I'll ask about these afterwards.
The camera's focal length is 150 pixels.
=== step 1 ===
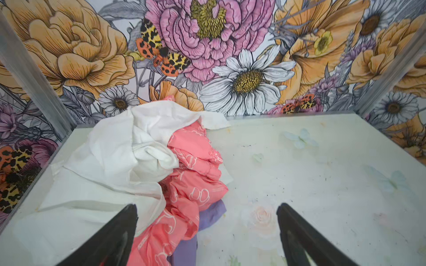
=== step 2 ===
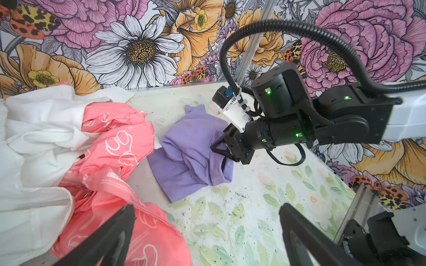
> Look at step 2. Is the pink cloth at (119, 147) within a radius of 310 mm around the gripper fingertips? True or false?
True.
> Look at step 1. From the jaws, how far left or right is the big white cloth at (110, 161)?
Left 161 mm.
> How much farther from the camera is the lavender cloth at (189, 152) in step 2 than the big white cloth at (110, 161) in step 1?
113 mm.
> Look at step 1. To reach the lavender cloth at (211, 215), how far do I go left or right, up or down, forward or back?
Right 10 mm, down 214 mm and forward 147 mm.
